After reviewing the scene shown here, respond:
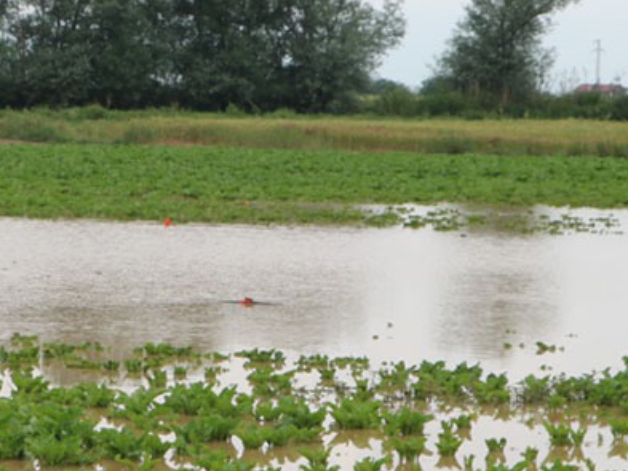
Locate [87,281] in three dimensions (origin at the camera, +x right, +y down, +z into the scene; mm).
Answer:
(-2861, 587, 19387)

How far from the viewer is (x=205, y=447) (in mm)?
10499

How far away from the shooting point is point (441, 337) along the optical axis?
51.7 feet

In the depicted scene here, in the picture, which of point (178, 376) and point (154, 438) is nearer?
point (154, 438)

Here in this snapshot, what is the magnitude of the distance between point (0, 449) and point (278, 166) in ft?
109

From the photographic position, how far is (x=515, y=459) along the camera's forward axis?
35.2 ft

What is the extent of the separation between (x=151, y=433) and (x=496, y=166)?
3432cm

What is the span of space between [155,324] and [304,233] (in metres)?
10.5

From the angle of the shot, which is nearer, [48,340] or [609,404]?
[609,404]

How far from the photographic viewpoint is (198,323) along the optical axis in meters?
16.2

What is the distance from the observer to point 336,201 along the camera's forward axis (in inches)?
1317

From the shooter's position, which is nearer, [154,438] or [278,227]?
[154,438]

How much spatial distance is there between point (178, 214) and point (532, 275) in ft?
31.4

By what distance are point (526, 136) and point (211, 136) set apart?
11.4m

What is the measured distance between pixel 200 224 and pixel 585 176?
16317 millimetres

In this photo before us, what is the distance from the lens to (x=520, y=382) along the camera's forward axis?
1341 cm

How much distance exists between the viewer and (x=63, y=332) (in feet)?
50.4

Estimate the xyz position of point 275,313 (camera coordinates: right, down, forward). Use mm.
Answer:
(-428, 857, 17017)

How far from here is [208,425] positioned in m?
10.6

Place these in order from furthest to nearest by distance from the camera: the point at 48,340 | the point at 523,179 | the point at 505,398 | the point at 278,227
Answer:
the point at 523,179 > the point at 278,227 > the point at 48,340 > the point at 505,398

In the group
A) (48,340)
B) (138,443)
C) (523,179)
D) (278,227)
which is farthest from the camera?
(523,179)

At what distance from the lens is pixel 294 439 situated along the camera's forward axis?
1083cm

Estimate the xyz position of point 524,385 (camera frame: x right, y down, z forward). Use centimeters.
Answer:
(173, 124, 1305)
